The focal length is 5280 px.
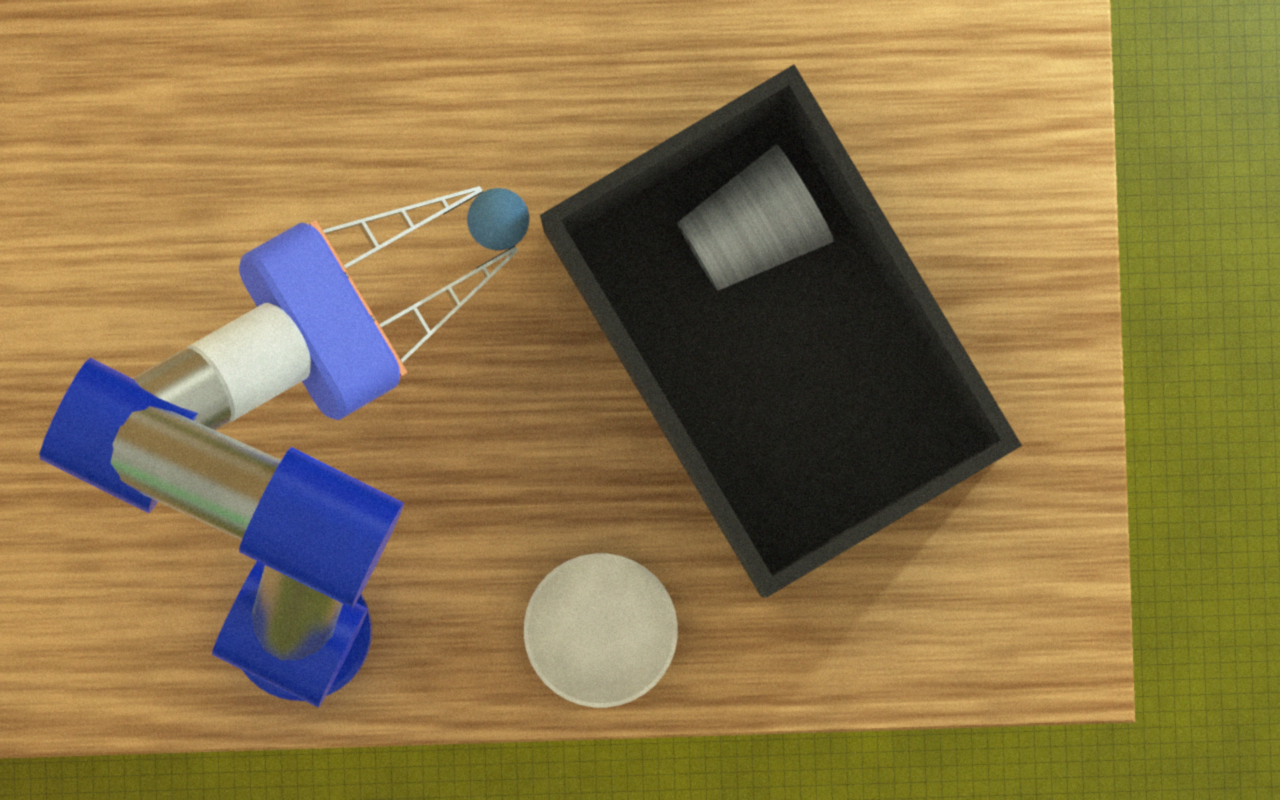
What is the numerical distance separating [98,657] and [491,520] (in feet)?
0.962

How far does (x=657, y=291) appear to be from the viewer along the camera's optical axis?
3724mm

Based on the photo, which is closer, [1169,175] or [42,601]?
[42,601]

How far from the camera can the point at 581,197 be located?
3.560 meters

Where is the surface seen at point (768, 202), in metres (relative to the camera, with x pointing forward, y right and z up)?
(3.652, 0.089, 0.137)

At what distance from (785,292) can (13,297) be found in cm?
54.5

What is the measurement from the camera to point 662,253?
12.223 ft

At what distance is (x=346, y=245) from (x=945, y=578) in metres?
0.484

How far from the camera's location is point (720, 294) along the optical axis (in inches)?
146.63

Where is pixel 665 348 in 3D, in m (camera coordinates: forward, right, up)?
(3.723, 0.018, 0.036)

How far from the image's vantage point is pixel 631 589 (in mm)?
3712

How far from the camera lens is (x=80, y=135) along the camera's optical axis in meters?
3.731

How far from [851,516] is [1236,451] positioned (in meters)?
0.824

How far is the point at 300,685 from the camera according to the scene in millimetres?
3552

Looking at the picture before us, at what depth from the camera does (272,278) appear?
3.525 m
